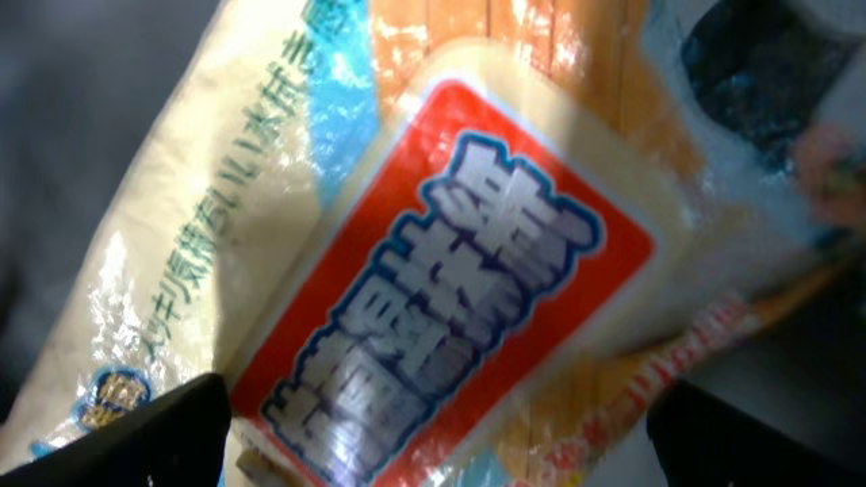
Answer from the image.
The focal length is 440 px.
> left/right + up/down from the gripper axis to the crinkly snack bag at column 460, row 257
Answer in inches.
0.2 right; 1.2 up
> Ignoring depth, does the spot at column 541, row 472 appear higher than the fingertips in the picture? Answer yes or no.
no
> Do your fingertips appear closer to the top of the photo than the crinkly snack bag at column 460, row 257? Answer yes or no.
no
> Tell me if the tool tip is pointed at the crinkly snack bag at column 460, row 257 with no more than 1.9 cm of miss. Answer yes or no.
no
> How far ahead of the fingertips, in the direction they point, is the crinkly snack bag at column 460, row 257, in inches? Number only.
0.3
